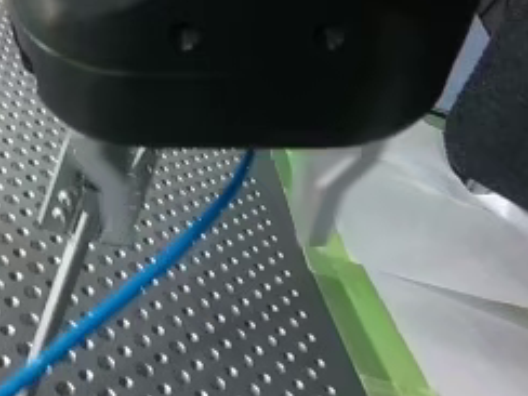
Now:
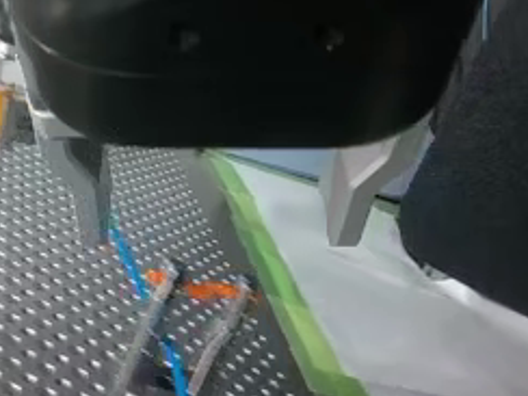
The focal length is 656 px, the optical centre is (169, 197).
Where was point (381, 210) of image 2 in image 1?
[430, 124]
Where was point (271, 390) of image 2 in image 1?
[268, 266]
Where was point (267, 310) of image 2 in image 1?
[279, 199]
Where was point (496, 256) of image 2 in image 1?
out of view
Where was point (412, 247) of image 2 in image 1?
[455, 162]
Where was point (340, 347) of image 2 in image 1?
[351, 238]
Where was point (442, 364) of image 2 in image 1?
[460, 264]
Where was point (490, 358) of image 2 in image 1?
[516, 264]
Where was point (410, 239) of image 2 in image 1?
[453, 152]
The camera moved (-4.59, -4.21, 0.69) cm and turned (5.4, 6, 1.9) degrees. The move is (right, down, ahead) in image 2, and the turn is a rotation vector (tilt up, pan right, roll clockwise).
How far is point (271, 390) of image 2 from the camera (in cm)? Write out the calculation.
Match in image 1: (268, 266)
Lens distortion: small
Without the rotation = (268, 266) rotated by (-5.4, -6, -1.9) degrees = (203, 326)
Shift in x = 203 - 271 = -68 px
Pixels from centre = 203 - 169 = 34 px
Depth = (focal length * move right - pixels from centre * move ahead) / shift = (656 * (-4.59) - 34 * 0.69) / (-68) = (-3011.04 - 23.46) / (-68) = -3034.5 / (-68) = 44.6 cm
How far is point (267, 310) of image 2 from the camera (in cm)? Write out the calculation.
Match in image 1: (279, 199)
Lens distortion: small
Without the rotation = (279, 199) rotated by (-5.4, -6, -1.9) degrees = (211, 258)
Shift in x = 211 - 267 = -56 px
Pixels from centre = 211 - 169 = 42 px
Depth = (focal length * move right - pixels from centre * move ahead) / shift = (656 * (-4.59) - 42 * 0.69) / (-56) = (-3011.04 - 28.98) / (-56) = -3040.02 / (-56) = 54.3 cm
